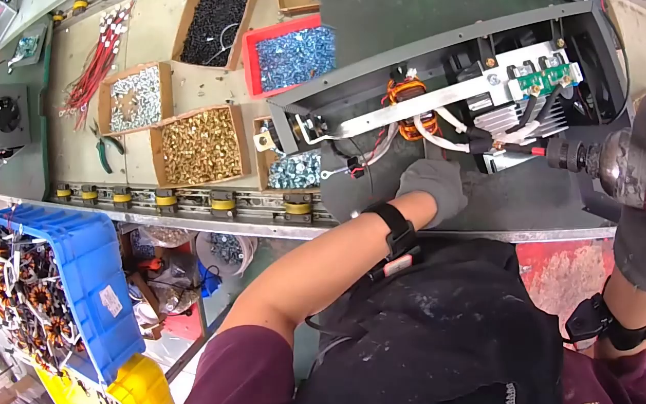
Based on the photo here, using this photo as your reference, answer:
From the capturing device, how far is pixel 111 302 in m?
0.640

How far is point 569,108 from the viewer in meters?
0.342

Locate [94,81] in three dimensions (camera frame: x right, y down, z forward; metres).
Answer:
(-0.639, -0.325, 0.664)

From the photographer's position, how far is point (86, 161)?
0.751 meters

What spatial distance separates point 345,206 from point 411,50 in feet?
1.005

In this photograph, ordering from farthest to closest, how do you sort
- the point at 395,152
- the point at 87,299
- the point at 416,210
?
the point at 87,299 → the point at 395,152 → the point at 416,210

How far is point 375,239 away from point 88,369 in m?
0.857

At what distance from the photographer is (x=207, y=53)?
0.586m

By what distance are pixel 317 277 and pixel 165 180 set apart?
52.5 centimetres

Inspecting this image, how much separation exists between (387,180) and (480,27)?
0.971 feet

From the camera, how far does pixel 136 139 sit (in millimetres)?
682

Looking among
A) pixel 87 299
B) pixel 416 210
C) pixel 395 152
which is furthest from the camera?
pixel 87 299

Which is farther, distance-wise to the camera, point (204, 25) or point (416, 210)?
point (204, 25)

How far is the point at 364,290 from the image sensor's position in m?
0.375

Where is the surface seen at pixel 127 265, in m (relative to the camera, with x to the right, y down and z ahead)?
(-0.819, 0.278, 1.127)

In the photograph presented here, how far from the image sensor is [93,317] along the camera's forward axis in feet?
1.810

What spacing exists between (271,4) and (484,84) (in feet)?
1.536

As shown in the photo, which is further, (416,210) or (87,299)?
(87,299)

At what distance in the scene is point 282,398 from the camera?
19.8 centimetres

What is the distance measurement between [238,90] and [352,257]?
1.516 ft

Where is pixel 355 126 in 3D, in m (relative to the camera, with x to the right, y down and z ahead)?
(0.036, -0.083, 0.341)

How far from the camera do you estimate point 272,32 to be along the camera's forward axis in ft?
1.781
